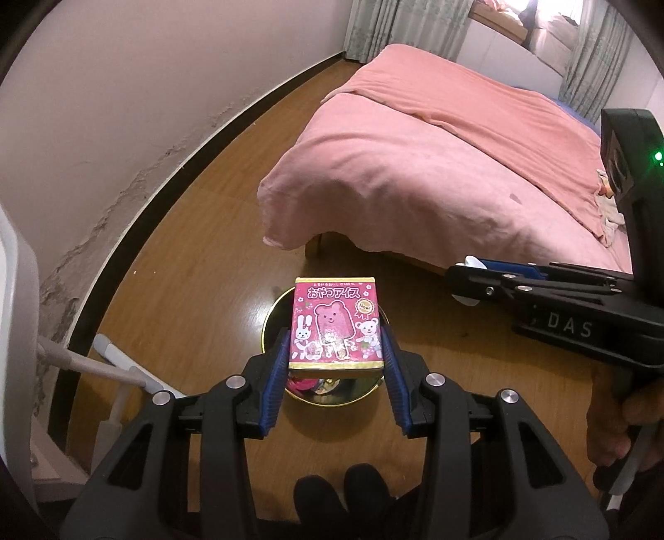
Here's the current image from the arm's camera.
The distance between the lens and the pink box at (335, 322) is 116 mm.
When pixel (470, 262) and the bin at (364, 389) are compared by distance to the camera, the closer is pixel (470, 262).
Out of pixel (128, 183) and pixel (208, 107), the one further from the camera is pixel (208, 107).
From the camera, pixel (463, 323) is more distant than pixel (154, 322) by 160 mm.
